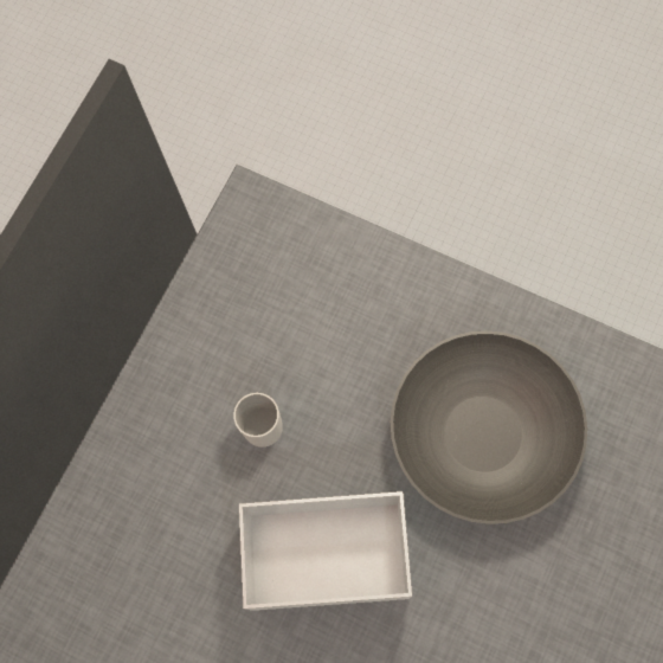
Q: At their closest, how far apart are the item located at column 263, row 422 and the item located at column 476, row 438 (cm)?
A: 11.3 cm.
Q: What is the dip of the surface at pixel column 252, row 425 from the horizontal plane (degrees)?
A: 0°.
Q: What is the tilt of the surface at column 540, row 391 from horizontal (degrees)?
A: 39°.
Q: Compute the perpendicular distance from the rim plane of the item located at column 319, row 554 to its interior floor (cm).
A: 7.8 cm.
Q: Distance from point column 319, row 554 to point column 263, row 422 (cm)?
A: 15.1 cm.
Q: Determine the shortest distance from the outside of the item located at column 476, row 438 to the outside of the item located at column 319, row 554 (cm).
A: 1.5 cm.
